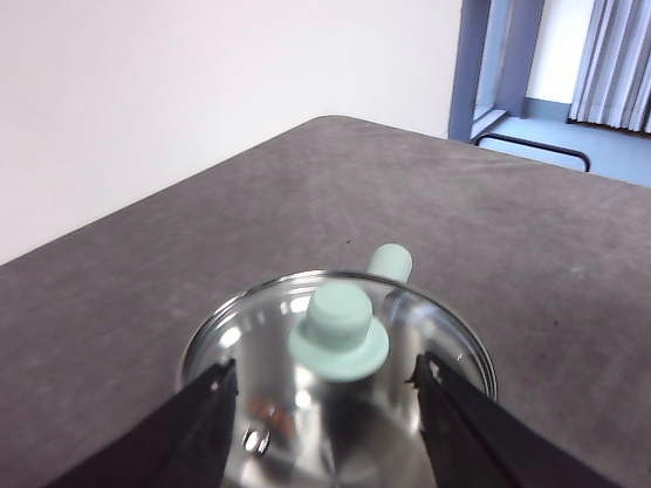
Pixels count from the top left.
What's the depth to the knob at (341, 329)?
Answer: 24.5 centimetres.
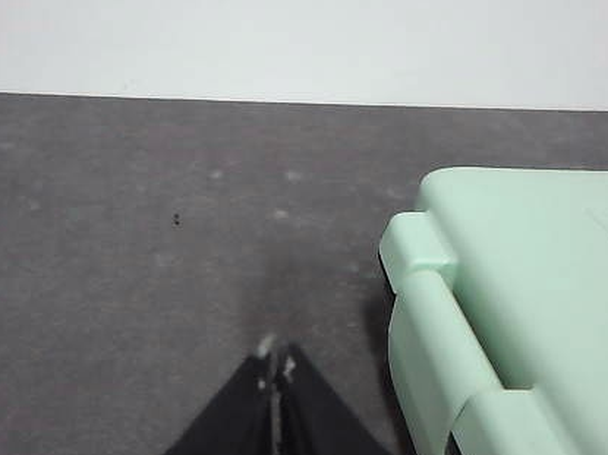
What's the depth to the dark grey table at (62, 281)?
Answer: 39.1 centimetres.
